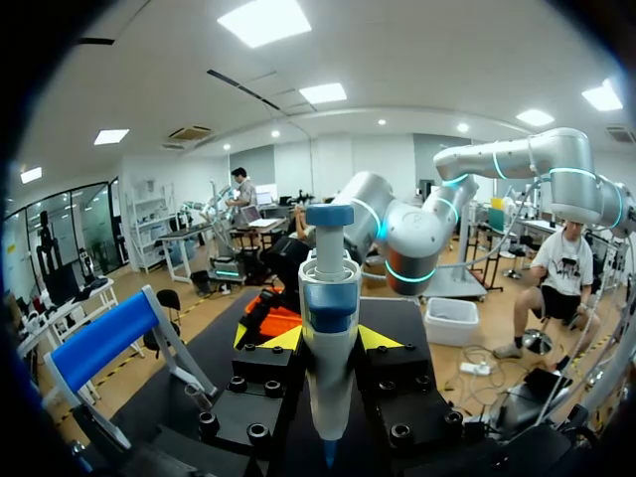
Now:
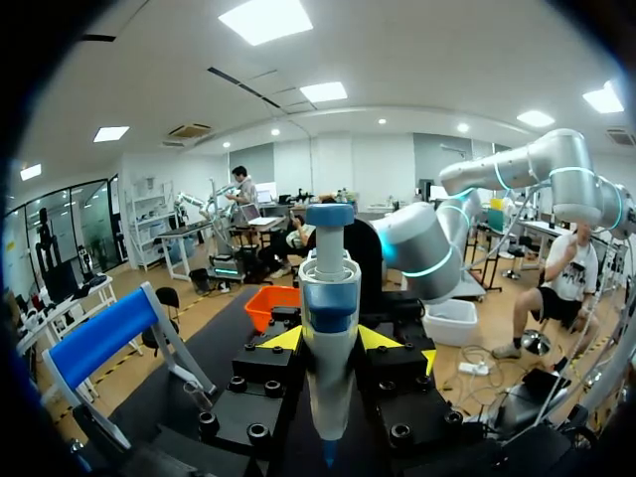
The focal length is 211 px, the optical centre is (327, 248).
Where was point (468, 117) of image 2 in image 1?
[468, 117]
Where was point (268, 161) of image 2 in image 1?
[269, 163]
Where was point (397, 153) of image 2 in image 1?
[397, 154]
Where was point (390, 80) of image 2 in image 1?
[389, 81]
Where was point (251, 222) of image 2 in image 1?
[252, 223]
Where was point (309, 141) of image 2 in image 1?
[309, 142]
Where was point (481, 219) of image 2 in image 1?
[482, 218]
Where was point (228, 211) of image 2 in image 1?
[228, 213]
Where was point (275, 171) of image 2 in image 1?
[276, 172]
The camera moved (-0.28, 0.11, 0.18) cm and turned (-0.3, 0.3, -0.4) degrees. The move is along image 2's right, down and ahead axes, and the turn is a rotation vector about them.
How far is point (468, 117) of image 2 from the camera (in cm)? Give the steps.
Same point in image 1: (468, 117)
Lens distortion: too large to triangulate
Depth ≈ 269.6 cm
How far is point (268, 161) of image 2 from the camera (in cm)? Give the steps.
Same point in image 1: (269, 163)
Lens distortion: too large to triangulate
Depth ≈ 536.2 cm
